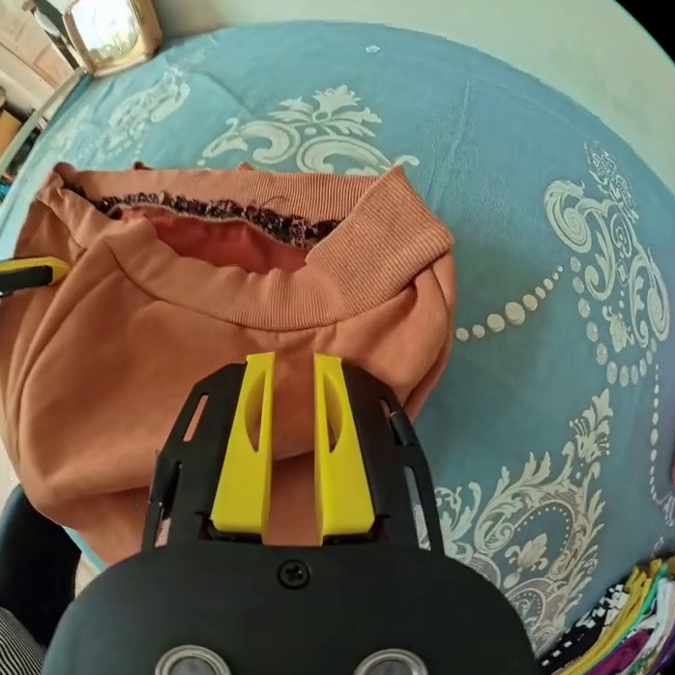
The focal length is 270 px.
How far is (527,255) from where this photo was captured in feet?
0.841

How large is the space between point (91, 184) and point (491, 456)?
62.5cm

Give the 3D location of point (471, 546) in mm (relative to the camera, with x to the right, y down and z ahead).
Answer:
(144, 201, 204)

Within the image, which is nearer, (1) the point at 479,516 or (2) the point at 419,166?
(1) the point at 479,516

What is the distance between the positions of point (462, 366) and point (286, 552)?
234 mm

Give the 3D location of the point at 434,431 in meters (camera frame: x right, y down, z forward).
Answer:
(0.090, 0.083, 0.230)

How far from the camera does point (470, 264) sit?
25.8 cm

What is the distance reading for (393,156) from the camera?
11.33 inches

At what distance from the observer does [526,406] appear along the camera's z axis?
0.747 feet

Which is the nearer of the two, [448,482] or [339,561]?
[339,561]

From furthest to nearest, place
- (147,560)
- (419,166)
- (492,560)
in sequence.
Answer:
(419,166) → (492,560) → (147,560)

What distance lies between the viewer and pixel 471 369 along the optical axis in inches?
9.41

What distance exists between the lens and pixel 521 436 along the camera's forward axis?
0.222 m

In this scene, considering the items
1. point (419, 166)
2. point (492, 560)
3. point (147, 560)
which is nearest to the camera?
point (147, 560)

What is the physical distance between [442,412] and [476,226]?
0.196 m

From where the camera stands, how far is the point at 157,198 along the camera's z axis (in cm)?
24.9

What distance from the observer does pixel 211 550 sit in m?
0.040

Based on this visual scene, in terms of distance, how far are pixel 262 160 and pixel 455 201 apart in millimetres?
238

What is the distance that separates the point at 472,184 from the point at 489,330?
173 millimetres

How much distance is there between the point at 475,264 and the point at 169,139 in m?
0.494

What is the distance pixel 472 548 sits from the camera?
20.4 cm

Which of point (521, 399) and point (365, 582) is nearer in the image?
point (365, 582)

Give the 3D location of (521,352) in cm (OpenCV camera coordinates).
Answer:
(18.4, 1.0, 23.8)
